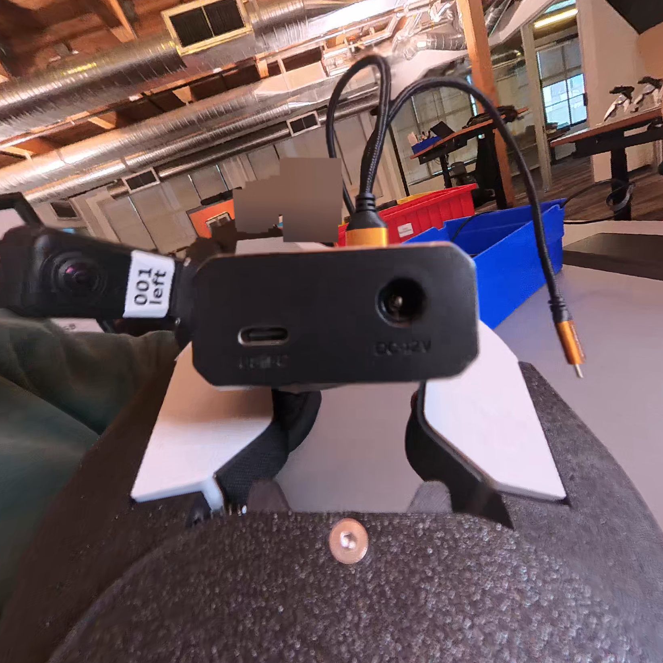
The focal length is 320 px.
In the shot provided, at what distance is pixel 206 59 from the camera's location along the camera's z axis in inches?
118.29

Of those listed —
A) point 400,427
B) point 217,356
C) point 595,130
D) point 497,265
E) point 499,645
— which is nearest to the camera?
point 499,645

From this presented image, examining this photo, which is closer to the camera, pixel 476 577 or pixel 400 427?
pixel 476 577

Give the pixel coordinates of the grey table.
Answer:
(648,408)

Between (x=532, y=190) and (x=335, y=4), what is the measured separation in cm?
404.5

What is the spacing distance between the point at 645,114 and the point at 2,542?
222.6 centimetres

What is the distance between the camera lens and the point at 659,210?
2561mm

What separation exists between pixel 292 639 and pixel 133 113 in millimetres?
6412

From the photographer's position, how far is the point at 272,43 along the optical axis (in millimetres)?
3081

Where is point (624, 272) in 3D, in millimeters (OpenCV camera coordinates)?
(379, -77, 394)

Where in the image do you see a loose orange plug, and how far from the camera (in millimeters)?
(570, 341), 151 millimeters

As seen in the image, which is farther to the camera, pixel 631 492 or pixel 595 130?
pixel 595 130

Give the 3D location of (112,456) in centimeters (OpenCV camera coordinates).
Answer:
(-4.4, 2.5, 7.0)

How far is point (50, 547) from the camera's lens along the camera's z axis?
2.24 inches

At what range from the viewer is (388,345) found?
60mm

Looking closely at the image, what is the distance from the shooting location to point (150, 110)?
483.0 centimetres

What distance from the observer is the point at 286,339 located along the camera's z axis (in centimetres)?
6.1

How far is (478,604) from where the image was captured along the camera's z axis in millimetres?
44

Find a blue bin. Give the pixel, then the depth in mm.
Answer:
(506, 258), 367 mm

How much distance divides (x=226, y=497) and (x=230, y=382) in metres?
0.03
